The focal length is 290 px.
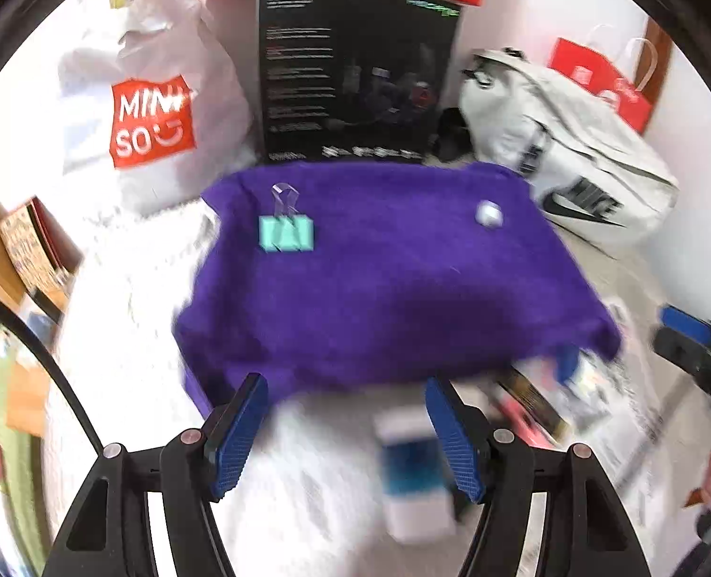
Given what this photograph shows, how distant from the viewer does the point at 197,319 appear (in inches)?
6.08

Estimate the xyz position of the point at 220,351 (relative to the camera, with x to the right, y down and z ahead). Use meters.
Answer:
(-0.076, 0.035, 0.149)

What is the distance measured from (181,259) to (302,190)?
13.4cm

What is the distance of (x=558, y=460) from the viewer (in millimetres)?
60

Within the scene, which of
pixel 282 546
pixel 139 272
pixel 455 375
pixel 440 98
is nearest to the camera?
pixel 282 546

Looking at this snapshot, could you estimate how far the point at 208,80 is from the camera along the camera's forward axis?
171 millimetres

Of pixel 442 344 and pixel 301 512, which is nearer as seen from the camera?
pixel 301 512

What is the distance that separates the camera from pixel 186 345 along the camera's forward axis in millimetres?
134

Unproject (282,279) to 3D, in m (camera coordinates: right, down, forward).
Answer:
(-0.056, -0.007, 0.219)

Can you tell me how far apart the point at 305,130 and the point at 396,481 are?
0.334 m

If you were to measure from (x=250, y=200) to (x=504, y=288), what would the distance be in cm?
24.5

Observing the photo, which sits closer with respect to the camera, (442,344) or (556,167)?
(442,344)

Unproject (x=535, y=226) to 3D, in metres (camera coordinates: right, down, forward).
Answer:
(0.205, -0.073, 0.282)

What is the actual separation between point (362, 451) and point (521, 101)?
1.237 feet

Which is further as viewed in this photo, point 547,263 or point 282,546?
point 547,263

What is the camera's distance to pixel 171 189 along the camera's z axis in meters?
0.241

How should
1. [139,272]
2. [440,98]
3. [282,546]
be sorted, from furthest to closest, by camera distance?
1. [440,98]
2. [139,272]
3. [282,546]

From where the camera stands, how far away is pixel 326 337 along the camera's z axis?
196 mm

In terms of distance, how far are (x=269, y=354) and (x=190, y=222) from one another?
0.181 metres

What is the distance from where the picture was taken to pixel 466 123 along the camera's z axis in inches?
14.64

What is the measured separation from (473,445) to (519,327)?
0.610 ft

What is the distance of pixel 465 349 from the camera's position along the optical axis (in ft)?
0.661

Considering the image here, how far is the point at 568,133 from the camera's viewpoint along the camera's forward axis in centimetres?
25.0
